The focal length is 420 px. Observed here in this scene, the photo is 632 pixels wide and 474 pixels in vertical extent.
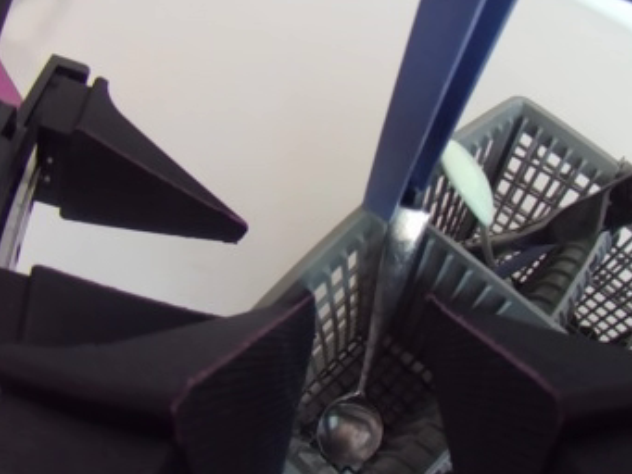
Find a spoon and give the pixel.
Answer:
[353, 428]

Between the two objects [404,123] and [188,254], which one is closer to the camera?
[404,123]

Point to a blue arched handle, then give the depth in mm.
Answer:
[429,71], 67 mm

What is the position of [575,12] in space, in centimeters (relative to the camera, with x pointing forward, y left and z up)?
(39.2, -31.4, 27.6)

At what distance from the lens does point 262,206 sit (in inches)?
10.42

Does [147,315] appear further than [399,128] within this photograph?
Yes

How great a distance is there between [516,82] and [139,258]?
1.076ft

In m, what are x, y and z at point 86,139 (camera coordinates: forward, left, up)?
(0.125, 0.079, 0.030)

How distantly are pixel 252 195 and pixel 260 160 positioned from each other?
29 mm

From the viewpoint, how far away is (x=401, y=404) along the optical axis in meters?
0.194

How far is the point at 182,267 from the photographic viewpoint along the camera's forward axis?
246mm

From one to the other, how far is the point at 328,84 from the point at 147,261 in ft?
0.636

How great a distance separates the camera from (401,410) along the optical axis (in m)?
0.192

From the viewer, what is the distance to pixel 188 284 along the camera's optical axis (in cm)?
24.0

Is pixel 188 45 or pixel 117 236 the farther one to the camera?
pixel 188 45

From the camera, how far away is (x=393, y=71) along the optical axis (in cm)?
32.8

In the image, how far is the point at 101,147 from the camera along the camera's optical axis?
128mm

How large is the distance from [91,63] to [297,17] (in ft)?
0.714

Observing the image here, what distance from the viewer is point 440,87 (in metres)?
0.068
